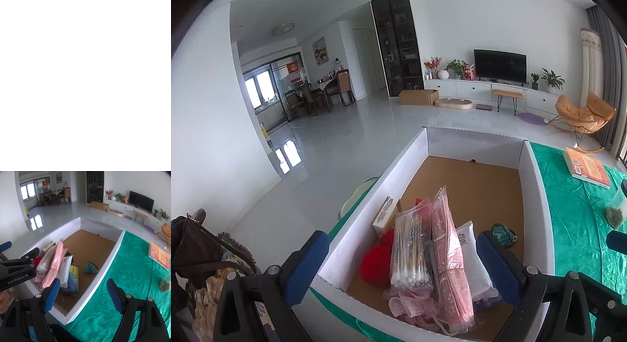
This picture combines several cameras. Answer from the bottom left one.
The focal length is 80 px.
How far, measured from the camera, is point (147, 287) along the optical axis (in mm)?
271

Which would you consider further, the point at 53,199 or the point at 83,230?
the point at 53,199

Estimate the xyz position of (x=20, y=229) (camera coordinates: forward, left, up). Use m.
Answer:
(1.411, 1.555, 0.664)

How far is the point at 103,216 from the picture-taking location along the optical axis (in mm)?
2074

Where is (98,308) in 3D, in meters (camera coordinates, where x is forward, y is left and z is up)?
(0.239, -0.047, -0.180)

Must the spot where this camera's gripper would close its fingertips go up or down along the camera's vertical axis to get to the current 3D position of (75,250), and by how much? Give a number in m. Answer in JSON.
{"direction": "up", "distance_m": 0.069}

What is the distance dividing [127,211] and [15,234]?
3.277 meters

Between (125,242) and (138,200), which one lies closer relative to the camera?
(125,242)

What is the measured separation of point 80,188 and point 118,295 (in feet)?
15.238

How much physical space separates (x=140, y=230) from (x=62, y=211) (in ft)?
8.461

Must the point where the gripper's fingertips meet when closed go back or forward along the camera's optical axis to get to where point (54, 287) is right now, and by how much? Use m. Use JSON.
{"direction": "back", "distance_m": 0.040}

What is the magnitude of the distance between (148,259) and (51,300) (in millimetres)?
515

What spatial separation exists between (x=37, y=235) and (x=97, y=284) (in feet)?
6.133

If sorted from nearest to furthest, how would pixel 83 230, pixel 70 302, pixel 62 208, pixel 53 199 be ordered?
pixel 70 302 → pixel 83 230 → pixel 62 208 → pixel 53 199

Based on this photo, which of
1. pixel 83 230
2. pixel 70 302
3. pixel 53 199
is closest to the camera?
pixel 70 302

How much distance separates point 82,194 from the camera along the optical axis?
3395 mm

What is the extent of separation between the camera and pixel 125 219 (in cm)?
200.8

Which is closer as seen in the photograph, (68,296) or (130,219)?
(68,296)

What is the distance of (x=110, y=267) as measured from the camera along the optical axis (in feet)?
1.163

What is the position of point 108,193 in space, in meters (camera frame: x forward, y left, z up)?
(2.191, -0.829, 2.290)

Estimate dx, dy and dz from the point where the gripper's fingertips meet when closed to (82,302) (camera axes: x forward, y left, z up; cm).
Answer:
(4.0, 0.5, -6.9)

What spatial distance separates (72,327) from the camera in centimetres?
19.1

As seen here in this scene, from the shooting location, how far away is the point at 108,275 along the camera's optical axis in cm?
32.6

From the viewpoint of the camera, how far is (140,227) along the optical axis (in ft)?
5.727

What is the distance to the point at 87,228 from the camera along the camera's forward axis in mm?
508

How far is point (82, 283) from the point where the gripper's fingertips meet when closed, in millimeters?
185

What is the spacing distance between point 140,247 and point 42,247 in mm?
577
